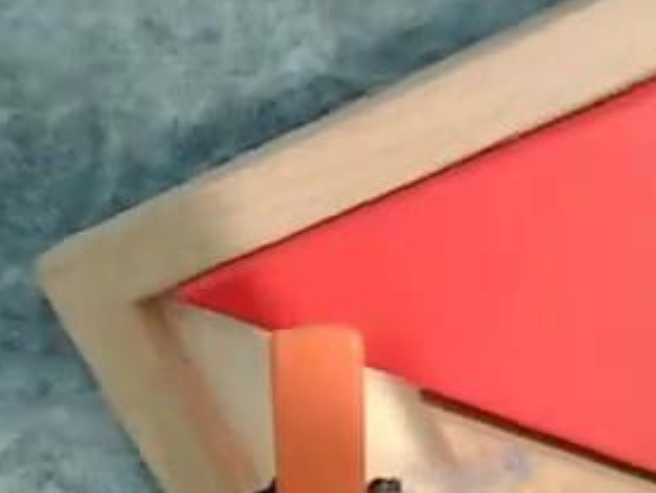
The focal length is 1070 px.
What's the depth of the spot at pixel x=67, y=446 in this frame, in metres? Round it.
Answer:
Somewhere near 0.15m.
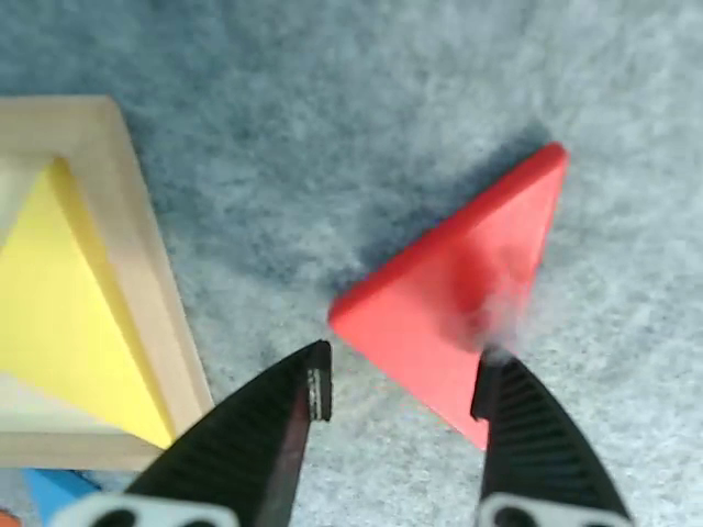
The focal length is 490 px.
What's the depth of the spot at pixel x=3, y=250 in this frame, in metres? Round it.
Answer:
Somewhere near 0.12m.
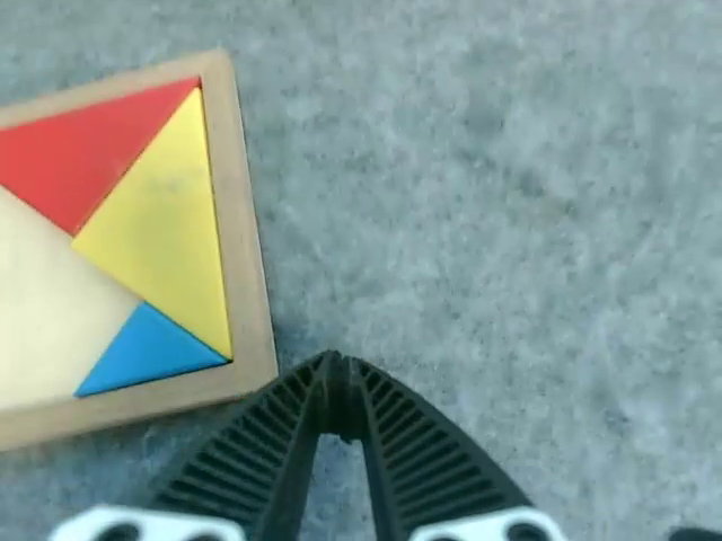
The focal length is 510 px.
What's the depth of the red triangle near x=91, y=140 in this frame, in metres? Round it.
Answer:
Somewhere near 0.17m.
